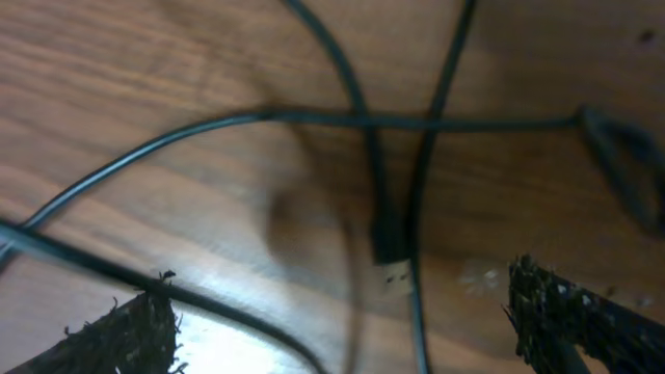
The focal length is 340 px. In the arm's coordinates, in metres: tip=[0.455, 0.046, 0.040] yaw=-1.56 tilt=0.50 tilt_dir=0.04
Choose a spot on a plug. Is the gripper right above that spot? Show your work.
Plug: at (390, 239)
Where the gripper would land: (331, 275)
Offset right in the picture ≈ 0.025 m
Offset up in the picture ≈ 0.016 m
Picture right, in the arm's axes = (cos(yaw), sin(yaw)) = (cos(-1.56), sin(-1.56)) = (0.011, -1.000)
Picture up, in the arm's axes = (-sin(yaw), cos(yaw)) = (1.000, 0.011)
Move = offset right × picture right + offset up × picture up = 0.025 × (0.011, -1.000) + 0.016 × (1.000, 0.011) = (0.016, -0.025) m
New position = tip + move = (0.455, 0.046) + (0.016, -0.025) = (0.471, 0.021) m
Length of the move = √(0.016² + (-0.025)²) = 0.030 m
Lined up (within 0.02 m)? 0.030 ≥ 0.02, so no
